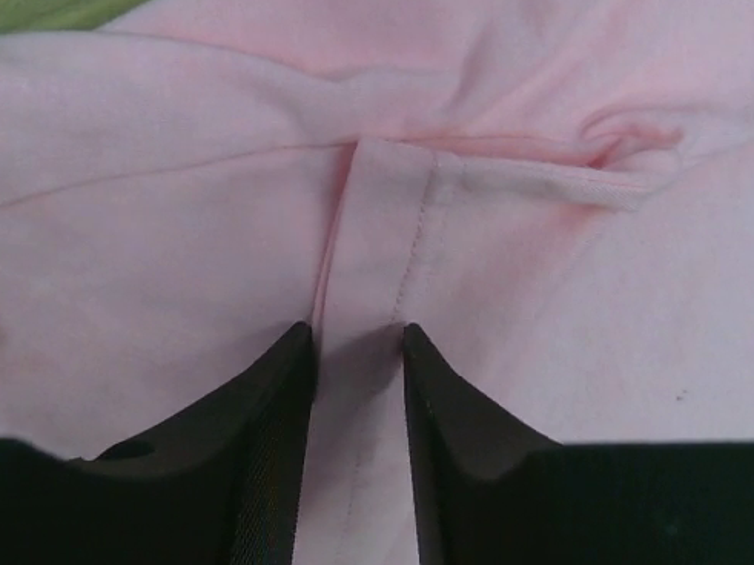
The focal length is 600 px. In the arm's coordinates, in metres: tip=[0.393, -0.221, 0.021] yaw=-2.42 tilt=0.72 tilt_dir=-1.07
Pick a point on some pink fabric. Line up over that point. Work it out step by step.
Pink fabric: pixel (418, 111)
Where the gripper would land: (356, 326)
Gap right in the image ≈ 0.014 m
Gap up in the image ≈ 0.053 m
Image right, in the arm's axes = (cos(yaw), sin(yaw)) = (cos(-2.42), sin(-2.42)) = (-0.751, -0.661)
Image up, in the arm's axes = (-sin(yaw), cos(yaw)) = (0.661, -0.751)
Move = gap right × image right + gap up × image up = 0.014 × (-0.751, -0.661) + 0.053 × (0.661, -0.751) = (0.025, -0.049) m
Target = tip + move = (0.393, -0.221) + (0.025, -0.049) = (0.418, -0.270) m
Distance to move = √(0.025² + (-0.049)²) = 0.055 m
Lined up already (within 0.02 m)? 0.055 ≥ 0.02, so no
